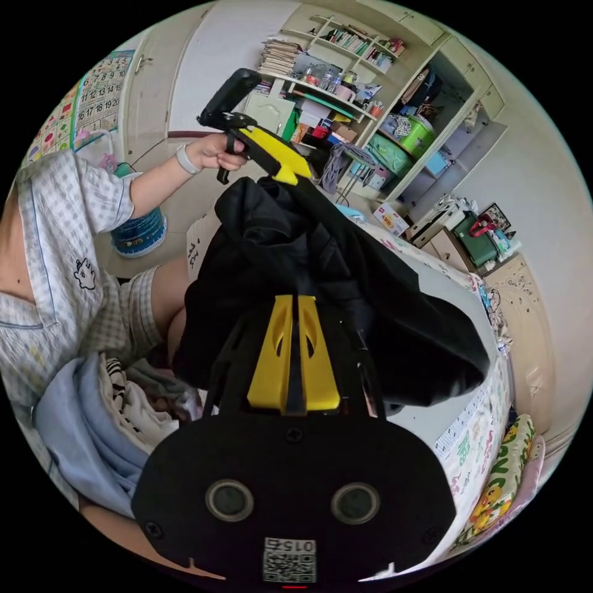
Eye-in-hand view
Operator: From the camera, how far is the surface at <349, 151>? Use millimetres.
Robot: Depth: 1090 mm.
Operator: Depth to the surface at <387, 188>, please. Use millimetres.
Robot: It's about 1887 mm away.
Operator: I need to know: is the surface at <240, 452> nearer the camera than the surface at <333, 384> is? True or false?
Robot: true
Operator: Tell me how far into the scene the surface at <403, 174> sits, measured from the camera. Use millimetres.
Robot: Maybe 1607 mm.
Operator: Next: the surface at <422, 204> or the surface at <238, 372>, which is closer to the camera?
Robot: The nearer one is the surface at <238, 372>.
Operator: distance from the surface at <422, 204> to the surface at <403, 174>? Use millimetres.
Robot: Just about 601 mm.
